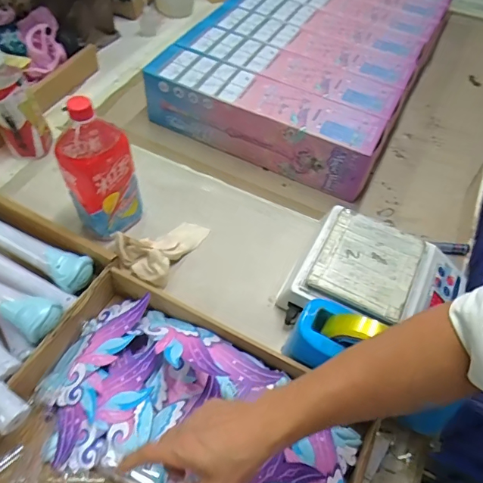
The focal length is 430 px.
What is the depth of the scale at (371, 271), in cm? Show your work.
Edges: (284, 282), (466, 282)
Real size: about 25.7 cm
Apparent size = 466 - 284 = 182 px
Depth = focal length * real size / apparent size = 430 * 25.7 / 182 = 60.7 cm
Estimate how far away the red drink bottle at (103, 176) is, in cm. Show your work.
Edges: (70, 97), (124, 231)
Real size: about 20.4 cm
Apparent size = sqrt((124 - 70)^2 + (231 - 97)^2) = 144 px
Depth = focal length * real size / apparent size = 430 * 20.4 / 144 = 60.9 cm
